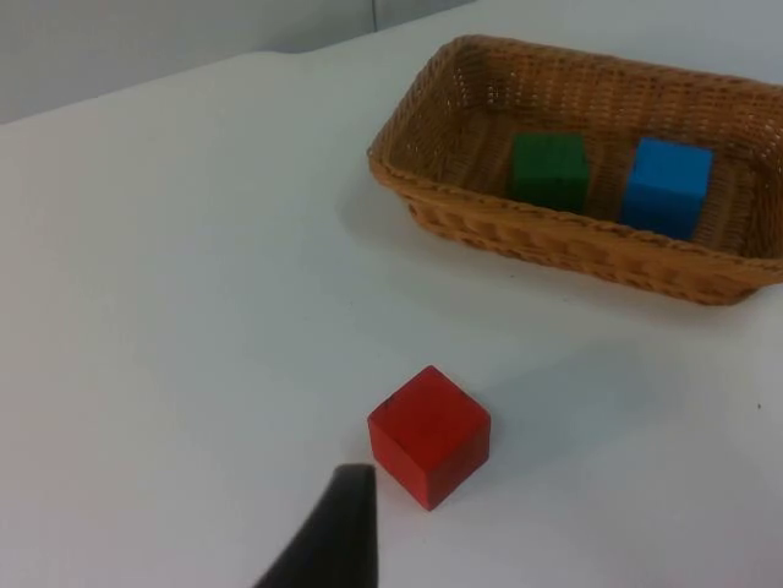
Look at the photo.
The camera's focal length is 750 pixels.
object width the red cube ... 6.5 cm
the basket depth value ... 49.9 cm
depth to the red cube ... 39.8 cm
